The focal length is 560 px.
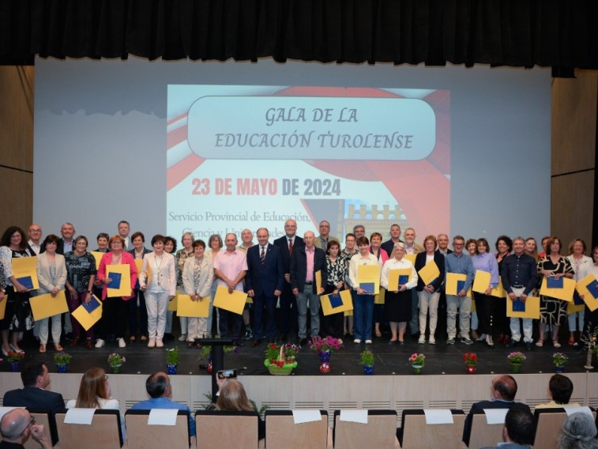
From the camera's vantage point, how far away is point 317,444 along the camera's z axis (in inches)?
125

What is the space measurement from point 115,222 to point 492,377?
5.25 m

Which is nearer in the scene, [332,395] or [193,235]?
[332,395]

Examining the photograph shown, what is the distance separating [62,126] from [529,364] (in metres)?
6.61

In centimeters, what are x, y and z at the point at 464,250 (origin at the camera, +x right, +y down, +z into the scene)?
(239, 38, 815)

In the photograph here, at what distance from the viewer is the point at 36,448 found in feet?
10.3

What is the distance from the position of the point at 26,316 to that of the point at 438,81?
6.11 m

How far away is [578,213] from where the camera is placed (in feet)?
29.5

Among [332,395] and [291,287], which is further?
[291,287]

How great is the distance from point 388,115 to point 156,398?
5.62 meters

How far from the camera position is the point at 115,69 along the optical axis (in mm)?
7868

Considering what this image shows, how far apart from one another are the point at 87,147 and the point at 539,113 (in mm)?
6441

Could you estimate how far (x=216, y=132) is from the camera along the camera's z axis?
780 centimetres

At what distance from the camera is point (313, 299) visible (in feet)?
21.8

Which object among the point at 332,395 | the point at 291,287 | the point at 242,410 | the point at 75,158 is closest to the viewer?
the point at 242,410

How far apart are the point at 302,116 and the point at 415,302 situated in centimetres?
296

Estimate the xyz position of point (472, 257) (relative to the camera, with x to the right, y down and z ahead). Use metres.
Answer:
(2.10, 0.40, 6.84)

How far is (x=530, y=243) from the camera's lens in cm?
649

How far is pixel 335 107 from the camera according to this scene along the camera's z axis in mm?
7865

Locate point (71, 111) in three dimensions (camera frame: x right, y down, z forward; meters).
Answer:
(-3.17, -1.58, 7.81)

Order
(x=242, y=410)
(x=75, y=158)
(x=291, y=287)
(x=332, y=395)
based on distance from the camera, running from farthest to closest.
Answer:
(x=75, y=158), (x=291, y=287), (x=332, y=395), (x=242, y=410)

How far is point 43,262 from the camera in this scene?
602 cm
